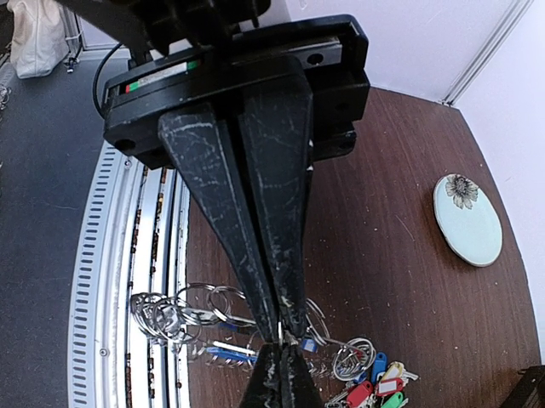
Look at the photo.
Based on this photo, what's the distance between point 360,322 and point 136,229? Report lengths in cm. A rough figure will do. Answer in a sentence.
The distance is about 34 centimetres.
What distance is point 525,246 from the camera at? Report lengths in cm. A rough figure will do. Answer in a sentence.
Its depth is about 49 centimetres.
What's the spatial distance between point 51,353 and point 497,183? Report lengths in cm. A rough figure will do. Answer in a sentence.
The distance is about 94 centimetres.
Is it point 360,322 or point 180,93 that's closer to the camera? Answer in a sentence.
Point 180,93 is nearer.
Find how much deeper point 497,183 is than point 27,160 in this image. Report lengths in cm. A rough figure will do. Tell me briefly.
22 centimetres farther.
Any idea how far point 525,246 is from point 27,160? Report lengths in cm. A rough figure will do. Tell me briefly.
Approximately 102 centimetres.
